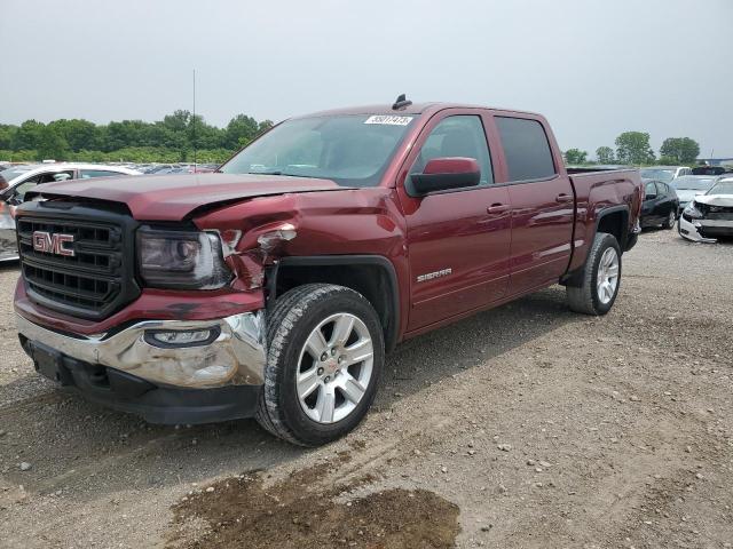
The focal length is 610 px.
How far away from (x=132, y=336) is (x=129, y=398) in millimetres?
331

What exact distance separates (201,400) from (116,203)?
3.27 feet

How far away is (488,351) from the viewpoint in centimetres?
495

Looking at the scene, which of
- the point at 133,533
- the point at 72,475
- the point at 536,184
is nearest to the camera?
the point at 133,533

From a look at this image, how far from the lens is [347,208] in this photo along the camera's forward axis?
3.29 metres

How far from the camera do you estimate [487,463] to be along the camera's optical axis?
3152 millimetres

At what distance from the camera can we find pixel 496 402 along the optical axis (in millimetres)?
3941

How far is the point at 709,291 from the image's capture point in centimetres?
731

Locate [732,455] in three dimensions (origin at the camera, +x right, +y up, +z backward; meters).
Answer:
(1.94, -0.96, -3.26)

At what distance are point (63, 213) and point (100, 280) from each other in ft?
1.38

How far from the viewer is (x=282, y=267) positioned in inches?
127

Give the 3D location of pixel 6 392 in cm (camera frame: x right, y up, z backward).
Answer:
(-233, -77, -396)

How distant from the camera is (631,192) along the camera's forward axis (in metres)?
6.36

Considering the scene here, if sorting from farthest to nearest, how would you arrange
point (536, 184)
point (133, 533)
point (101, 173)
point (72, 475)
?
point (101, 173)
point (536, 184)
point (72, 475)
point (133, 533)

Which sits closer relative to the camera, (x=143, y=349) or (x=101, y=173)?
(x=143, y=349)

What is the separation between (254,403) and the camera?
9.71 feet

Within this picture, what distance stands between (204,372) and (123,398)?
0.44m

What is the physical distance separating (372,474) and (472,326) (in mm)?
2847

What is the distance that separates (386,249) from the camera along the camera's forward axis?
3.46 metres

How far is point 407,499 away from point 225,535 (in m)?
0.82

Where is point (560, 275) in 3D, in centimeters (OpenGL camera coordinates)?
(171, -1, -541)

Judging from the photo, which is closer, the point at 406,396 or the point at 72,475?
the point at 72,475

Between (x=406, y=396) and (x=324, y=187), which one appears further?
(x=406, y=396)
